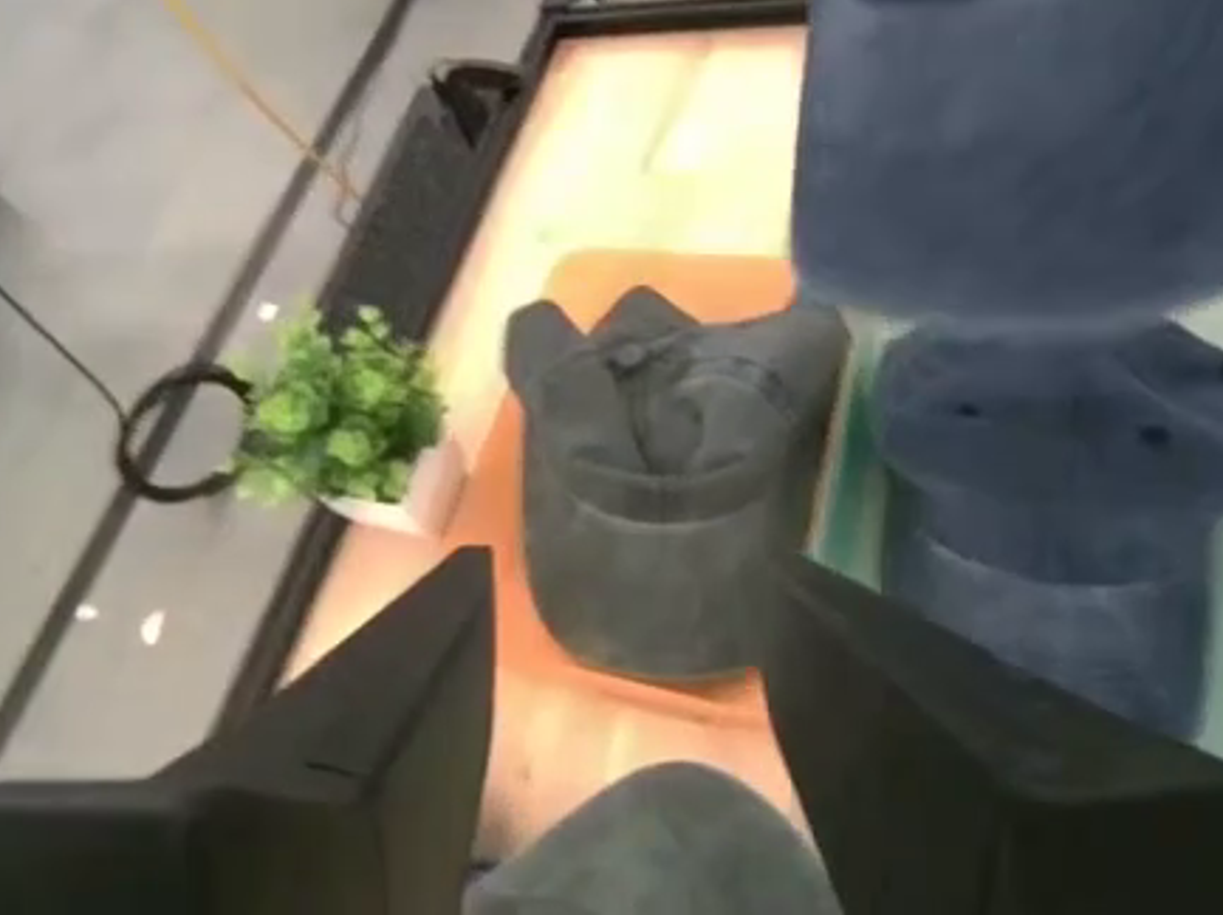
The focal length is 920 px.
The width of the grey hat seen at [673, 405] is 6.1 inches.
The distance between the lens and the grey hat seen at [673, 405] is 19.3 inches.
